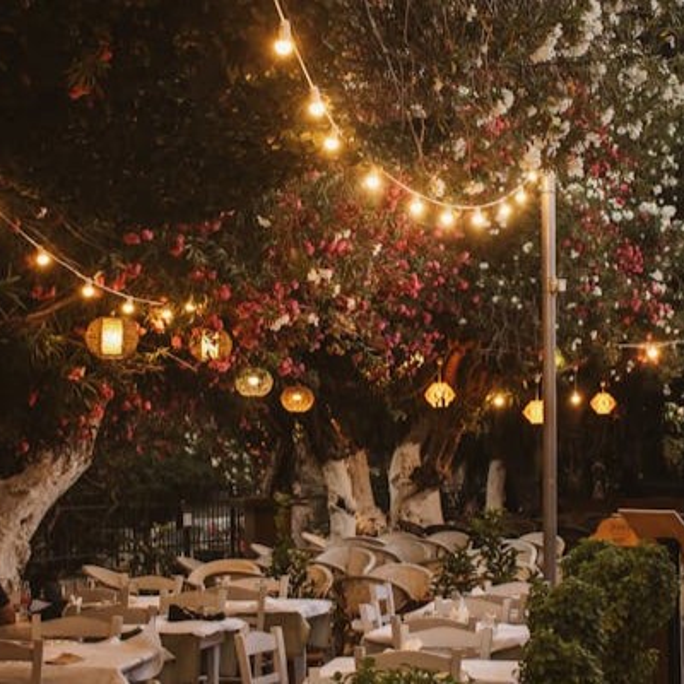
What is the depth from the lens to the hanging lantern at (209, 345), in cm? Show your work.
Opposite edges: (190, 345), (233, 345)
Physical size parallel to the image plane ≈ 35.2 cm
Size in pixels = 233 − 190 = 43 px
Focal length ≈ 1620 px
Depth = focal length × physical size ÷ size in pixels = 1620 × 35.2 ÷ 43 = 1326.1 cm
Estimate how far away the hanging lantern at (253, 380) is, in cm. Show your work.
Opposite edges: (234, 383), (273, 383)
Physical size parallel to the image plane ≈ 36.4 cm
Size in pixels = 273 − 234 = 39 px
Depth = focal length × physical size ÷ size in pixels = 1620 × 36.4 ÷ 39 = 1512.0 cm
